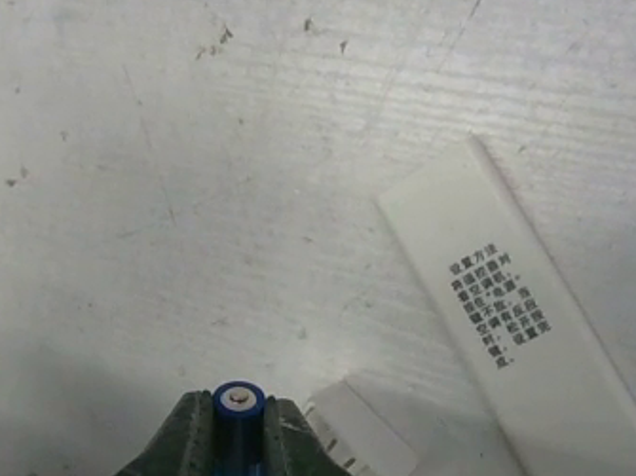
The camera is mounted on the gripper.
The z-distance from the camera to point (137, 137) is 21.7cm.
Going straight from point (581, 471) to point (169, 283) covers 11.9cm.
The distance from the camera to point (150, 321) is 21.6cm.
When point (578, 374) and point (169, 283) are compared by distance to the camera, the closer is point (578, 374).
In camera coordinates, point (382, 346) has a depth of 19.2cm.
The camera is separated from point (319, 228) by 19.8cm.
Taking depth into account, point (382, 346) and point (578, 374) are 4.7cm apart.
